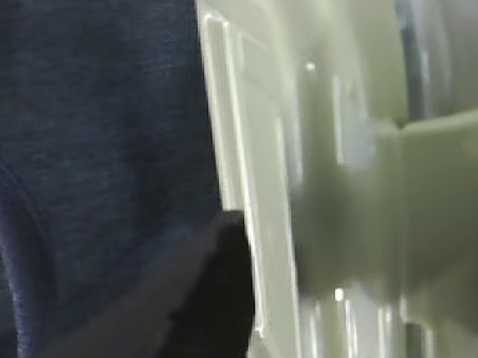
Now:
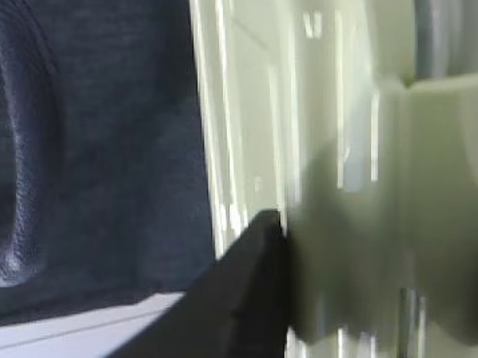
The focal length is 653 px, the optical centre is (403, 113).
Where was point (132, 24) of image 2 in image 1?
[110, 168]
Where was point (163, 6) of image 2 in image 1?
[137, 147]
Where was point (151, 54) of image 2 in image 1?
[129, 192]
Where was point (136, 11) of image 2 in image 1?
[113, 155]
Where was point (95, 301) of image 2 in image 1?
out of view
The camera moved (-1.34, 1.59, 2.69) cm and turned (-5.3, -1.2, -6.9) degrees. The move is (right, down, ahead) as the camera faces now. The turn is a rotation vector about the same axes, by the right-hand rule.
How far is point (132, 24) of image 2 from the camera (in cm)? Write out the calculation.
Match in image 1: (110, 168)
Lens distortion: small
Without the rotation = (110, 168) rotated by (5.3, 1.2, 6.9) degrees = (126, 73)
Shift in y = 73 - 24 = 49 px
Pixels from centre = 73 - 113 = -40 px
Depth = (focal length * move down - pixels from centre * move ahead) / shift = (653 * 1.59 - (-40) * 2.69) / 49 = (1038.27 - (-107.6)) / 49 = 1145.87 / 49 = 23.4 cm
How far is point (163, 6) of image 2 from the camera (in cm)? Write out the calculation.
Match in image 1: (137, 147)
Lens distortion: small
Without the rotation = (137, 147) rotated by (5.3, 1.2, 6.9) degrees = (154, 55)
Shift in y = 55 - 6 = 49 px
Pixels from centre = 55 - 113 = -58 px
Depth = (focal length * move down - pixels from centre * move ahead) / shift = (653 * 1.59 - (-58) * 2.69) / 49 = (1038.27 - (-156.02)) / 49 = 1194.29 / 49 = 24.4 cm
